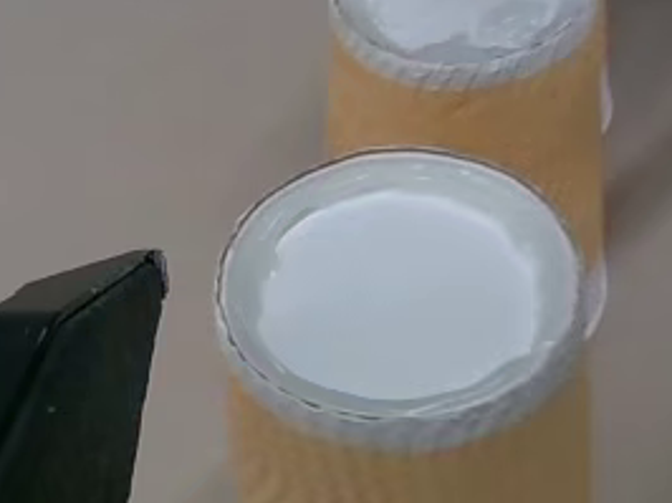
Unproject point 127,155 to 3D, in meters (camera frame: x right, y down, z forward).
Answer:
(-0.060, -0.028, 0.296)

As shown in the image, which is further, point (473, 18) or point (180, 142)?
point (180, 142)

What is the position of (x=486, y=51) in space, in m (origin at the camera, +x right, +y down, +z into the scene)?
(0.028, -0.037, 0.181)

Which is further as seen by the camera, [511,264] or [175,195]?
[175,195]

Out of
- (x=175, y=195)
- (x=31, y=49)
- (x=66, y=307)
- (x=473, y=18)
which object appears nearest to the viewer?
(x=66, y=307)

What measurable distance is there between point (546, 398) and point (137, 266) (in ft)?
0.213

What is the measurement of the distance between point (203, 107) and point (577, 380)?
0.622 feet

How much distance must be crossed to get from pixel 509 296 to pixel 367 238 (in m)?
0.023

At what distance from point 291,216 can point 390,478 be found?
0.042 m

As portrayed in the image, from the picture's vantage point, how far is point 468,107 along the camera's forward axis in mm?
184

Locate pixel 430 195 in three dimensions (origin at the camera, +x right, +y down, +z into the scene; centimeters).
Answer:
(1.5, -0.8, 15.2)

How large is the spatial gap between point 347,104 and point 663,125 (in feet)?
0.408

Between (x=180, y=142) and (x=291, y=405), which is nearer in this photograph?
(x=291, y=405)

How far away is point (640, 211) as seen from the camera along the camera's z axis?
10.15 inches

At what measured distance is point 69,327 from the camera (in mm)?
80

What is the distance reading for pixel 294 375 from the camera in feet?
0.445

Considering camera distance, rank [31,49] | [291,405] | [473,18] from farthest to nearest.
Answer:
[31,49]
[473,18]
[291,405]

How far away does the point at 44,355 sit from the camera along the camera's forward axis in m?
0.076

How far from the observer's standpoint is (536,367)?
13.1cm

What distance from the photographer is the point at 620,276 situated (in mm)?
243

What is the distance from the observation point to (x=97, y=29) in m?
0.345

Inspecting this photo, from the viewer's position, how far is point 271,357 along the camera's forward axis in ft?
0.452

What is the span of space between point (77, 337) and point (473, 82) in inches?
4.55
